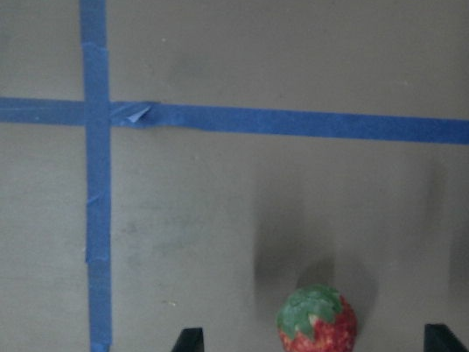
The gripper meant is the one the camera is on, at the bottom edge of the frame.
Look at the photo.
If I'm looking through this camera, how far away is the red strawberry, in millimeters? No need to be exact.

152 millimetres

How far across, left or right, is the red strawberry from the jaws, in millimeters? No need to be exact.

Right 1 millimetre

